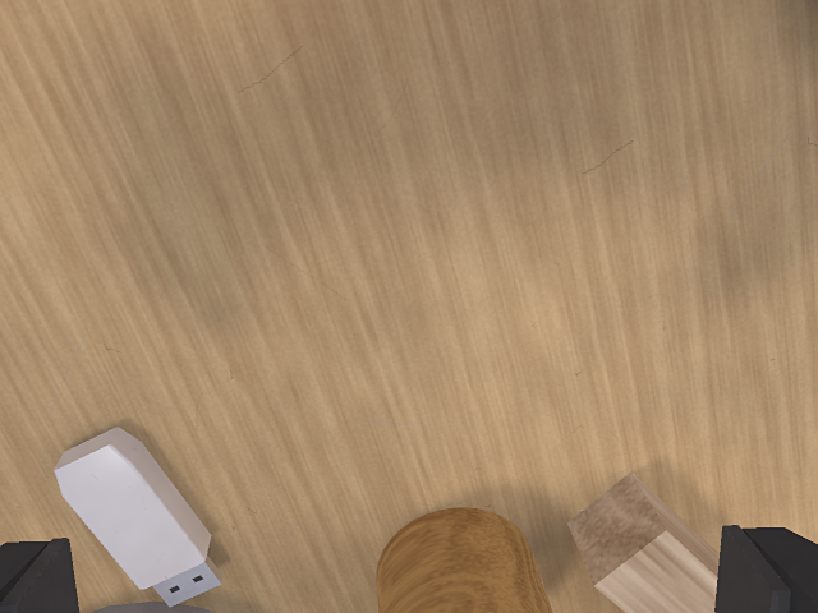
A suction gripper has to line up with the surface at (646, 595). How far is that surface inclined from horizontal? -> 0 degrees
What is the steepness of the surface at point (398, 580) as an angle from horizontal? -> 90 degrees
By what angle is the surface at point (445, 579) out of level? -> 90 degrees
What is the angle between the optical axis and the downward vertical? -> 23 degrees
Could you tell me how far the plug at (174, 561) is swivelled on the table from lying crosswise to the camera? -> 65 degrees
